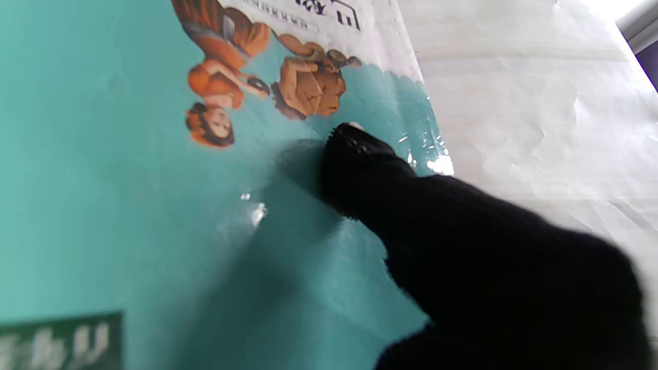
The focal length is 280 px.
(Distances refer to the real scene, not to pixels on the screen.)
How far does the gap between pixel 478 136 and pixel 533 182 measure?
137 millimetres

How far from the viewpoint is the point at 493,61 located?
632mm

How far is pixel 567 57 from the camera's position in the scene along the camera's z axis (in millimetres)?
622

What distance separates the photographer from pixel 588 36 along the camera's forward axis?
63.7cm

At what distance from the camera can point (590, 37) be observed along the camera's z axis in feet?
2.089

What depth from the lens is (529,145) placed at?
577 mm

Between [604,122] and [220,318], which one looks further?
[604,122]

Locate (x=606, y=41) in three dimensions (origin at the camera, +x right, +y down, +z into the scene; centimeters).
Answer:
(66.7, -32.8, 63.1)

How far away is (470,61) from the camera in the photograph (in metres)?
0.637

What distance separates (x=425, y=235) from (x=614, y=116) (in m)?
0.800

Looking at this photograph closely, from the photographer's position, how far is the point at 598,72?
606 millimetres

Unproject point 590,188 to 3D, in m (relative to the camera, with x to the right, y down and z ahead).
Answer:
(0.546, 0.008, 0.552)

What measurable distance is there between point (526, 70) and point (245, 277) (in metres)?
0.774

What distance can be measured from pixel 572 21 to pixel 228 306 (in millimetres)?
952

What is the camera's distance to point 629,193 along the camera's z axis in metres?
0.547

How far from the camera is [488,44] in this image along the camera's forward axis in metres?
0.648

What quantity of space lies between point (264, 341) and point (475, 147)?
0.624 m

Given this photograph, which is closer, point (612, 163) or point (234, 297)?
point (234, 297)

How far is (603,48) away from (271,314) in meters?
0.925

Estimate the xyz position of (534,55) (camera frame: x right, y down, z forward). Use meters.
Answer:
(0.495, -0.291, 0.629)

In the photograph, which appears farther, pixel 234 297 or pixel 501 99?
pixel 501 99
